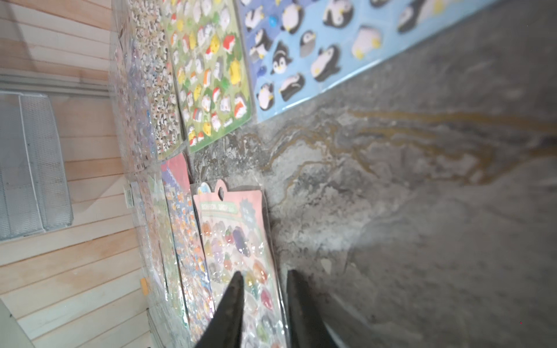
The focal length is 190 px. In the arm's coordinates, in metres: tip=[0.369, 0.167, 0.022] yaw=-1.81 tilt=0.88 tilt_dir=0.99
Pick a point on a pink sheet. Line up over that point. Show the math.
Pink sheet: pixel (235, 235)
Going straight down, the gripper lands at: (283, 272)
Gap right in the picture ≈ -0.046 m
Gap up in the picture ≈ 0.001 m
Picture right, in the arm's axes = (cos(yaw), sin(yaw)) = (cos(-1.81), sin(-1.81)) = (-0.237, -0.972)
Picture up, in the arm's axes = (-sin(yaw), cos(yaw)) = (0.972, -0.237)
Move = gap right × picture right + gap up × picture up = -0.046 × (-0.237, -0.972) + 0.001 × (0.972, -0.237) = (0.012, 0.044) m
Goal = tip + move = (0.369, 0.167) + (0.012, 0.044) = (0.381, 0.211) m
Distance to move = √(0.012² + 0.044²) = 0.046 m
Lined up before moving (within 0.02 m)? 0.046 ≥ 0.02, so no
